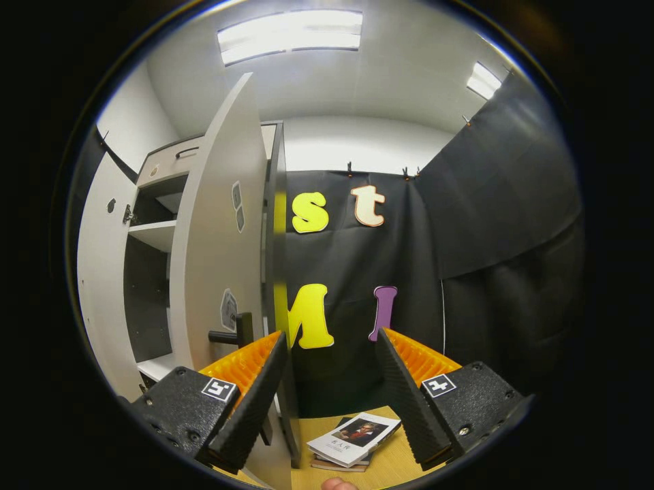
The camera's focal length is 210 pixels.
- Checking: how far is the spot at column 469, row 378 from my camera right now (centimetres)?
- Approximately 5.4 centimetres.
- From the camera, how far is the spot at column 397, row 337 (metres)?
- Approximately 0.122 metres.
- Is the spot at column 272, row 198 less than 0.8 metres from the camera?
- Yes.
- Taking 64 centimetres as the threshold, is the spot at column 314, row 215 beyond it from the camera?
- Yes.
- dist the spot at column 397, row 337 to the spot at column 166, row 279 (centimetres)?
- Approximately 85.7 centimetres.
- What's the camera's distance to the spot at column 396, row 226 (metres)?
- Approximately 0.867 metres.
